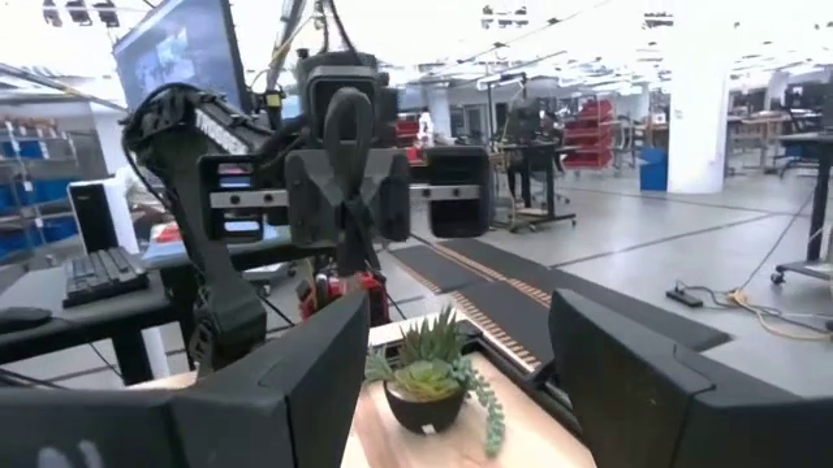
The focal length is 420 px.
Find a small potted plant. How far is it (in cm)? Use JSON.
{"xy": [430, 378], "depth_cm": 49.6}
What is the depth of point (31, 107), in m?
4.478
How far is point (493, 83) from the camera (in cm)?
544.5
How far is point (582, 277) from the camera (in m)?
3.322
